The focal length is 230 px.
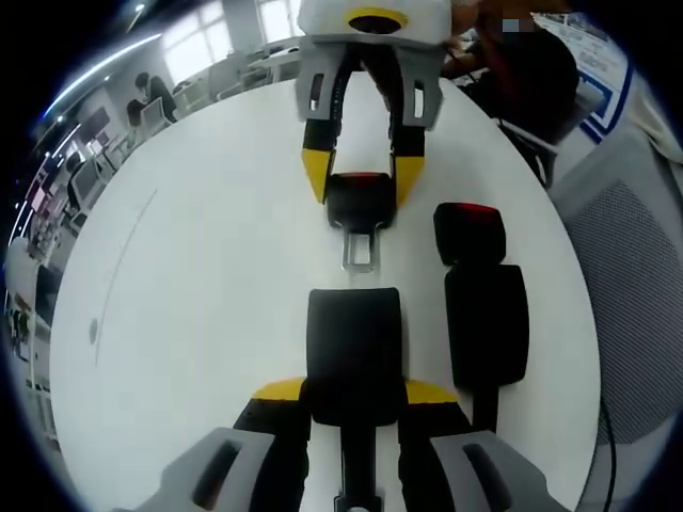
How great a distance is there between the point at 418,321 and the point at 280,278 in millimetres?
100

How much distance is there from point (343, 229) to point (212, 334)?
0.126 metres

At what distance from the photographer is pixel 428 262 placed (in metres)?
0.156

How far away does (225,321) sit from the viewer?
0.144 meters

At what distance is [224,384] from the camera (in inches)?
4.83

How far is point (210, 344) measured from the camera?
13.6 centimetres

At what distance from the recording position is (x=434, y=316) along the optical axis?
138 mm

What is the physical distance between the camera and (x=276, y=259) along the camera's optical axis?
16.5 centimetres

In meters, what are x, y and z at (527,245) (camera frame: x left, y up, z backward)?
(-0.158, 0.024, -0.157)

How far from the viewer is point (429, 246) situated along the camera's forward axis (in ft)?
0.530

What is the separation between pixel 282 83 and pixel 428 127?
58.3 centimetres

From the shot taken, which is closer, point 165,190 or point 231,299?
point 231,299

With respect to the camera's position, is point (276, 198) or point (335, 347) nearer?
point (335, 347)

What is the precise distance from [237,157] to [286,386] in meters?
0.285

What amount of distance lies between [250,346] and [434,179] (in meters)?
0.213

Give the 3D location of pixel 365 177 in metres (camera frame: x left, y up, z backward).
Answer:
(-0.011, 0.073, -0.162)

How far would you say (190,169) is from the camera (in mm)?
257

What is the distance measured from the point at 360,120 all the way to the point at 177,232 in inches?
10.80

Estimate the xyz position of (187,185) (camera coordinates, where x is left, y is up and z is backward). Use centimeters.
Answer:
(22.6, 12.1, -23.5)

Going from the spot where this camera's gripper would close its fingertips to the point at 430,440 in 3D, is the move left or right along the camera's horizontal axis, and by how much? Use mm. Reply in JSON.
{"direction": "right", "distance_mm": 22}

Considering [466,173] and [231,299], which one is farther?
[466,173]

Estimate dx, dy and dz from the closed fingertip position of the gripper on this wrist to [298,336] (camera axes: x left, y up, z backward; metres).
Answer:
(0.037, 0.018, -0.022)

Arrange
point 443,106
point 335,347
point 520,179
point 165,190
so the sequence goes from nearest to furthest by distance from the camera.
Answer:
point 335,347 → point 520,179 → point 165,190 → point 443,106

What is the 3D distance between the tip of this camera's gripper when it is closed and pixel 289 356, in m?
0.046

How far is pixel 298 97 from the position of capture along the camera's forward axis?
0.390ft

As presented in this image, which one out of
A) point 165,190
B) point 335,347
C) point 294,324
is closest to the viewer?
point 335,347

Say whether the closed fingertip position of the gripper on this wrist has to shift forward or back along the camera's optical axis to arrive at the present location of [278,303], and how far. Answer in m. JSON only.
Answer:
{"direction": "forward", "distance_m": 0.033}
